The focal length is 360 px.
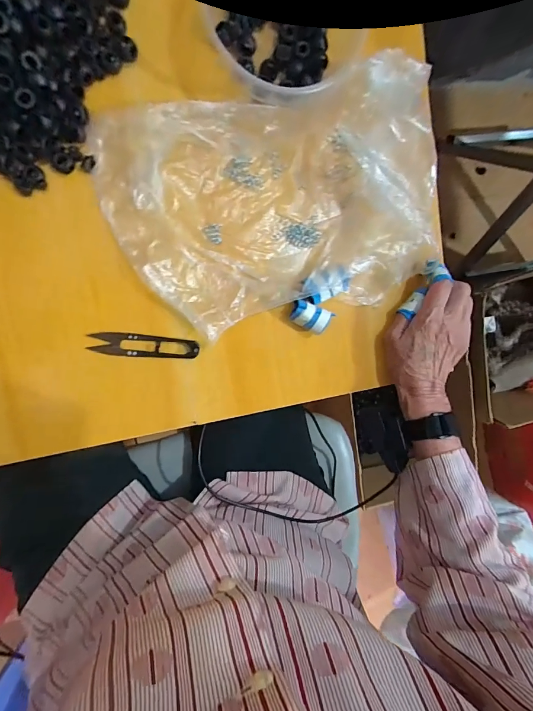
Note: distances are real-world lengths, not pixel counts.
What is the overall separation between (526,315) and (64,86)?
940 millimetres

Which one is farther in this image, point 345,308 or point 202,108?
point 345,308

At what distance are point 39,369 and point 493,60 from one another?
1.105 m

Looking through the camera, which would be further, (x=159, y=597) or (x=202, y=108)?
(x=202, y=108)

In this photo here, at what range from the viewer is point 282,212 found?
36.5 cm

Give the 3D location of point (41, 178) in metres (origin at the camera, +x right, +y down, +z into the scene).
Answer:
(-0.197, -0.155, 0.317)

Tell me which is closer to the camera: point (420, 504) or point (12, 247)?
point (12, 247)

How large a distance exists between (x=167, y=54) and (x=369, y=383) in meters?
0.376

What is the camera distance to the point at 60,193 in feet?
1.080

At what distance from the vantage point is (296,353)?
0.388 meters

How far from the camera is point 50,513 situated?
0.410 meters

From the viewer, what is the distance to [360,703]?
195 millimetres

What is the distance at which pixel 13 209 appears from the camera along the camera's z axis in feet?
1.070

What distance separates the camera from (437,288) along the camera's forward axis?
1.196ft

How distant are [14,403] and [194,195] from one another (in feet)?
0.860

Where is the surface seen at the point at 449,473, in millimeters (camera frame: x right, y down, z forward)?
(178, 114, 352)

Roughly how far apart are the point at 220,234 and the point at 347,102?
0.164 m

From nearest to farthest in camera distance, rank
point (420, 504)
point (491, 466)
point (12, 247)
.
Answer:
point (12, 247) → point (420, 504) → point (491, 466)

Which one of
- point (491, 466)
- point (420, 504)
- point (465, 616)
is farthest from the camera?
point (491, 466)

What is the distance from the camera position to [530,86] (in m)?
0.913

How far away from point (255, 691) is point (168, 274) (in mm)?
311

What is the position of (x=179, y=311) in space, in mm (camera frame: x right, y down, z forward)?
(-84, -42, 350)

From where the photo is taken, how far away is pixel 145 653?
0.204 m
